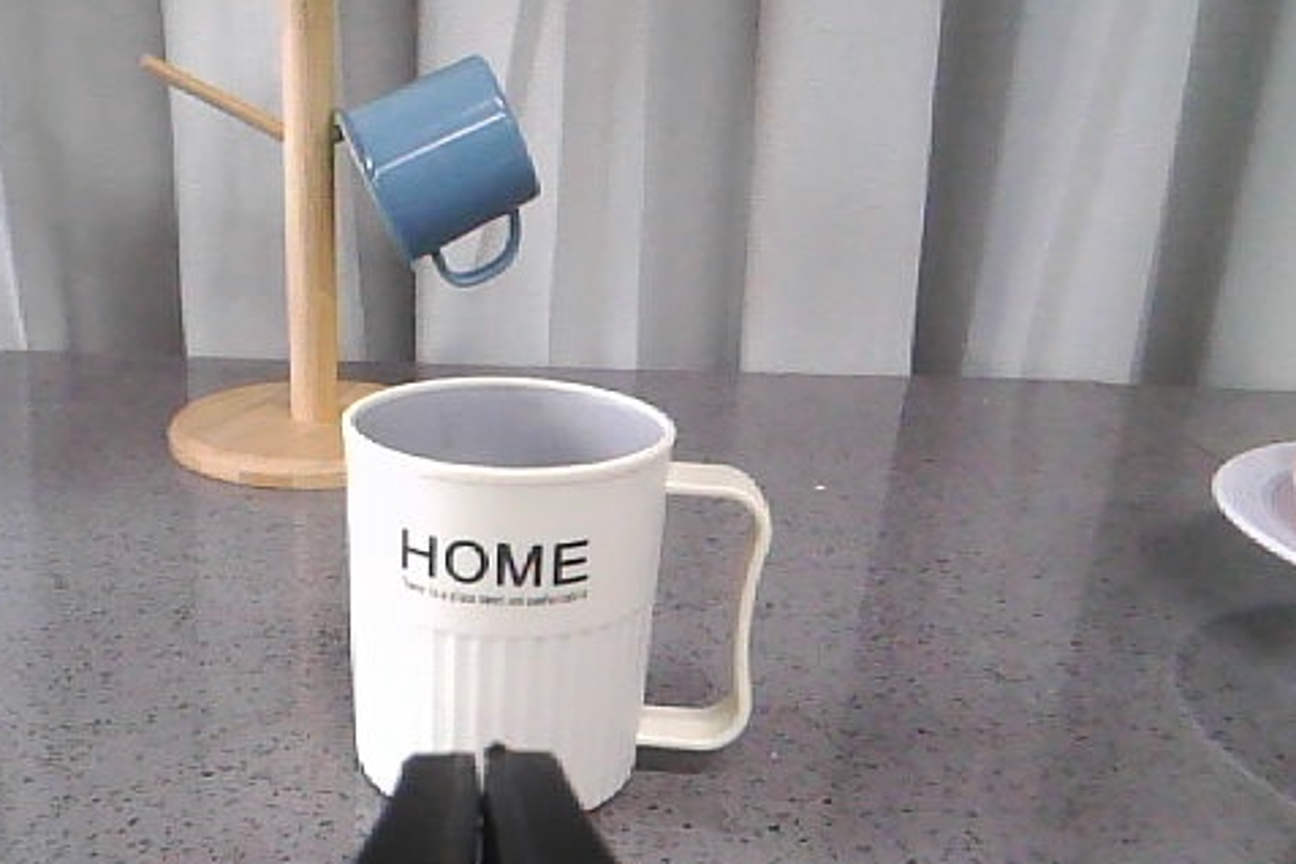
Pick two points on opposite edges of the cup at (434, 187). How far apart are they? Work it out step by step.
True size ≈ 6.7 cm
Opposite edges: (382, 210), (526, 147)
Size in pixels = √((526 - 382)² + (210 - 147)²) = 157 px
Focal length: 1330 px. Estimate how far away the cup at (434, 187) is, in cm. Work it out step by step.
Depth = focal length · true size / size in pixels = 1330 · 6.7 / 157 = 56.8 cm
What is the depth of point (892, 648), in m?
0.44
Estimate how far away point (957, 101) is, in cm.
72.1
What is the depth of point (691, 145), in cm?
73.0
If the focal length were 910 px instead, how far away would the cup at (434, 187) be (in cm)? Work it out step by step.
Depth = focal length · true size / size in pixels = 910 · 6.7 / 157 = 38.8 cm
